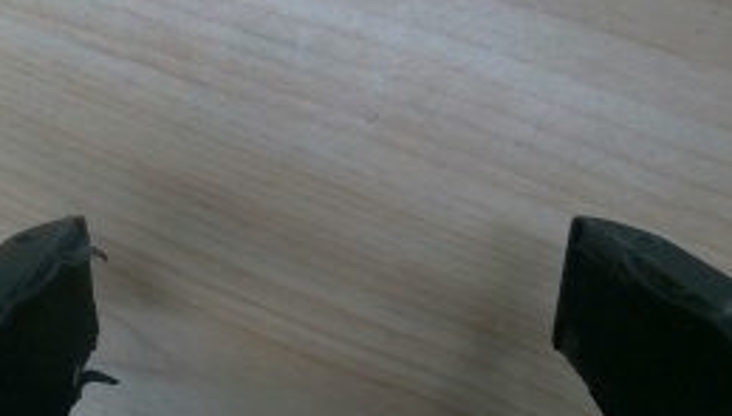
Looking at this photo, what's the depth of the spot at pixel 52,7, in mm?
99 millimeters, roughly.
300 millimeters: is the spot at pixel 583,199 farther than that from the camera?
nope
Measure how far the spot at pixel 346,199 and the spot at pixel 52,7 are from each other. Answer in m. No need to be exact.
I'd say 0.06 meters.
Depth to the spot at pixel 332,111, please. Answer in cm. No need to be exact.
The camera is 11 centimeters from the spot at pixel 332,111.
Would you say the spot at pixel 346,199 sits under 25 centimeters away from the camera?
yep
